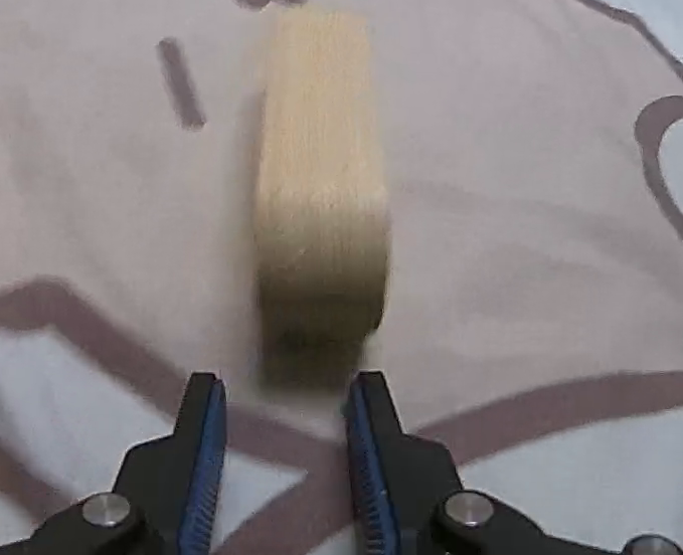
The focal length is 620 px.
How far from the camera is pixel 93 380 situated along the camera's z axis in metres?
0.121

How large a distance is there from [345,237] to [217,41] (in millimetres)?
105

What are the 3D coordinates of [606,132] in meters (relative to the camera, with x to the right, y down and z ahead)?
(0.090, -0.047, 0.191)

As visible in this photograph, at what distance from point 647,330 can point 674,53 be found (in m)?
0.152

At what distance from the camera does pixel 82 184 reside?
14.4cm

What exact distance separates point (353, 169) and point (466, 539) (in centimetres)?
6.9

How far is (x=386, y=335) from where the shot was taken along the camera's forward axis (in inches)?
5.48

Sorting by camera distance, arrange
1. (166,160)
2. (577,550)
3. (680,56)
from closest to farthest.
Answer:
(577,550), (166,160), (680,56)

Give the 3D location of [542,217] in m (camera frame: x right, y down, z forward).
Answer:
(0.056, -0.016, 0.166)

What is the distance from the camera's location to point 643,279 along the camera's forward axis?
0.535 ft

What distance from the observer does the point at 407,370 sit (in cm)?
13.5

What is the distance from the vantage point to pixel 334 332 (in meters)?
0.122

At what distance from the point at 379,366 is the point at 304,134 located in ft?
0.172

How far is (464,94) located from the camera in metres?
0.186

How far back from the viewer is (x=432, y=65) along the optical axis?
0.624ft

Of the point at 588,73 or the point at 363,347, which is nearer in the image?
the point at 363,347

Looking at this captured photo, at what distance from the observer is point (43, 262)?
0.432 feet

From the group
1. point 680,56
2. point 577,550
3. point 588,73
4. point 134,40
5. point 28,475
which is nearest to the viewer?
point 577,550

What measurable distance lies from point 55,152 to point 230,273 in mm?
60

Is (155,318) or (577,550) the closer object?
(577,550)

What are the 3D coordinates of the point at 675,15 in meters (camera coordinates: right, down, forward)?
(0.169, -0.125, 0.254)

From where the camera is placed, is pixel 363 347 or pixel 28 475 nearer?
pixel 28 475

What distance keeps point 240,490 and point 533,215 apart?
0.106 m
